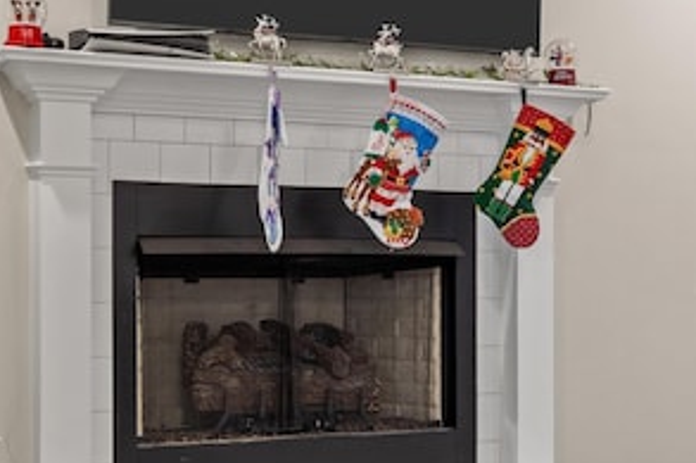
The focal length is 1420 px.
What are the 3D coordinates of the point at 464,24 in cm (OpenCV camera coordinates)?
(38, -67, 464)

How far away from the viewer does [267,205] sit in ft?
13.5

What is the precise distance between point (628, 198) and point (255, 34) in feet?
4.91

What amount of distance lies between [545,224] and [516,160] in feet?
0.94

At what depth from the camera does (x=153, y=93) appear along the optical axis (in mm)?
4101

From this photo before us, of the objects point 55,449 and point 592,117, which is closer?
point 55,449

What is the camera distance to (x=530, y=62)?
15.5 ft

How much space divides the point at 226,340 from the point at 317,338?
30 cm

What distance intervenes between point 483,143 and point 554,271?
19.8 inches

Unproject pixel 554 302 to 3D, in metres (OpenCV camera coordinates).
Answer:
(0.69, 0.24, 4.74)

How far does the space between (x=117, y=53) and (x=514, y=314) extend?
5.02 feet

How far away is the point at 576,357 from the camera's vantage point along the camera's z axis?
482 cm

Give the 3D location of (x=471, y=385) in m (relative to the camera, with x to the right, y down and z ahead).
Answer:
(0.40, 0.50, 4.57)

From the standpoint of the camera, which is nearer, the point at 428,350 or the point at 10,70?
the point at 10,70

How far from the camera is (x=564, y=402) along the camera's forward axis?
479 cm

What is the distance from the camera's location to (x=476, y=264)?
15.1 feet

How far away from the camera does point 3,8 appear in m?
4.03

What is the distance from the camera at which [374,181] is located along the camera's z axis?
4.28m

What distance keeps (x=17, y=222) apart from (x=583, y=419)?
2.02 m

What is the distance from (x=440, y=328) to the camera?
4601 millimetres
